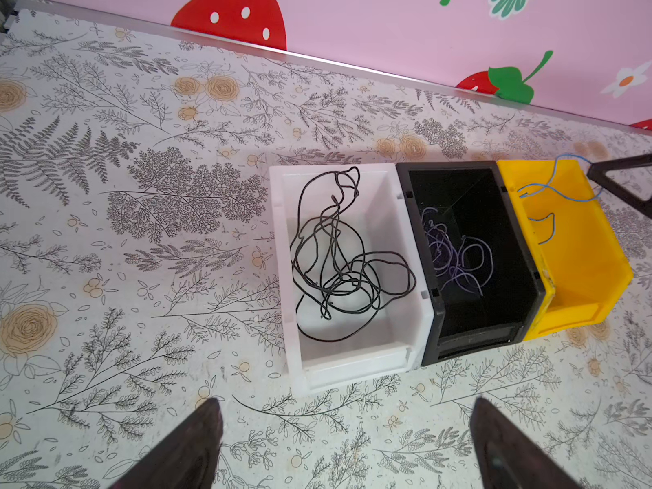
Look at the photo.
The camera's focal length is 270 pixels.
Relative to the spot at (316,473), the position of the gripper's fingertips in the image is higher.
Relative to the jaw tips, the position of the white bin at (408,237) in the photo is higher.
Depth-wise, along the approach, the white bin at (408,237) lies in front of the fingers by 168 mm.
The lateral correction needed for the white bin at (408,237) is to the right.
